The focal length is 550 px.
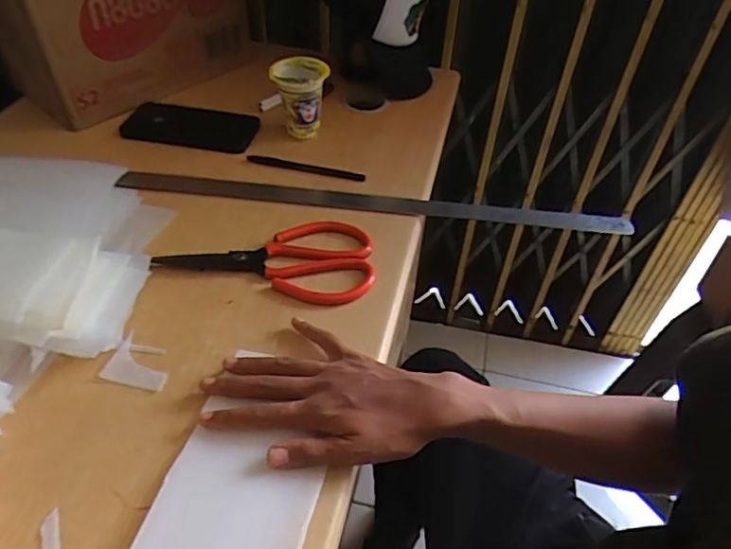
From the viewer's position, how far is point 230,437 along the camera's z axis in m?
0.403

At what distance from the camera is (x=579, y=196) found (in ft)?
3.828

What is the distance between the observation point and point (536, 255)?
1350 millimetres

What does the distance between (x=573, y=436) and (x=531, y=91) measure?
936 mm

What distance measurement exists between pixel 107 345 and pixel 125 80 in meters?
0.418

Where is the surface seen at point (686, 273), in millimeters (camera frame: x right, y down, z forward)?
(723, -3, 1240)

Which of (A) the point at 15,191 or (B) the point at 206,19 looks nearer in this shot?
(A) the point at 15,191

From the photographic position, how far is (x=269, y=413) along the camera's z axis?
40.8 cm

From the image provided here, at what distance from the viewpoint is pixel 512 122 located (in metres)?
1.202

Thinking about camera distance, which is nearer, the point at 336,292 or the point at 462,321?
the point at 336,292

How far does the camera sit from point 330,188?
25.29 inches

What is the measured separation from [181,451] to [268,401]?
0.229 feet

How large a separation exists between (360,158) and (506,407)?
0.411m

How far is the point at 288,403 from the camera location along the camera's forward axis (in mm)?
412

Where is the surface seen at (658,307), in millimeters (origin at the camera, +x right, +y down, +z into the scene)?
(694, 77, 1306)

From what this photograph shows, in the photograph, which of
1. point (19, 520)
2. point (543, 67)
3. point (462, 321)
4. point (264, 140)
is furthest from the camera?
point (462, 321)

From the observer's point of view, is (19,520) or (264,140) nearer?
(19,520)

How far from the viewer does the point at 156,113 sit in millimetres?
703

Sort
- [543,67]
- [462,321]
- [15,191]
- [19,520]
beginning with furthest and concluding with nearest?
[462,321] > [543,67] > [15,191] > [19,520]

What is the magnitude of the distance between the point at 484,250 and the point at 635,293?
372 millimetres

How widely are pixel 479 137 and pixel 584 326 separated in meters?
0.633

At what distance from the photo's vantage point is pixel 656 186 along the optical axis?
1.114m

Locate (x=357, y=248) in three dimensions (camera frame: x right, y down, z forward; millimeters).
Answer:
(-8, -27, 562)
